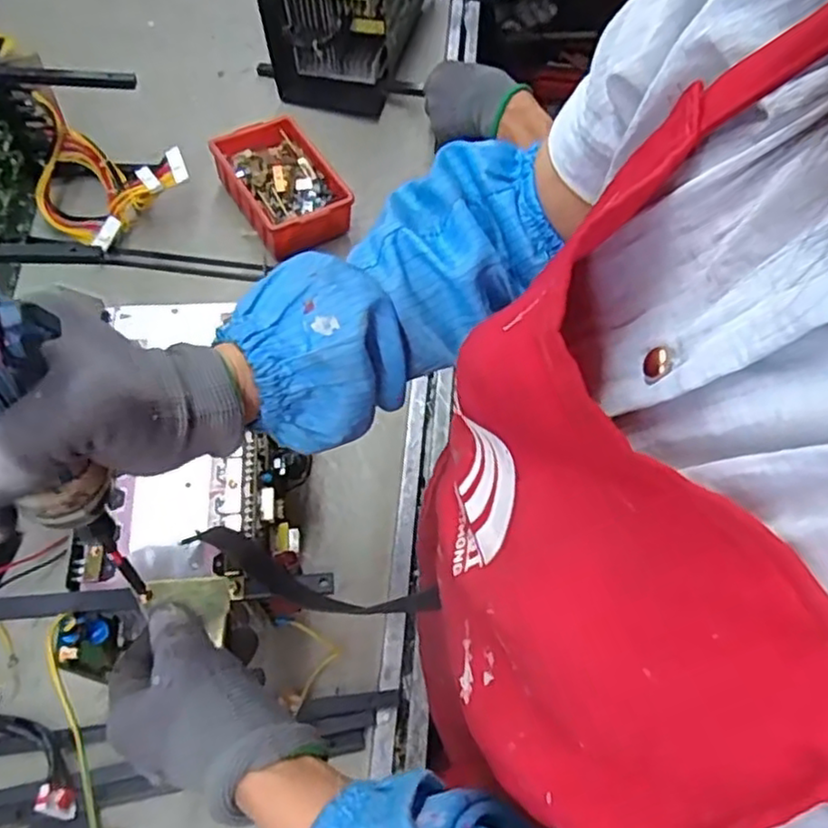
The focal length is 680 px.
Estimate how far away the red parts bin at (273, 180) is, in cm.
72.7
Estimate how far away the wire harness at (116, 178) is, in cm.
70.3
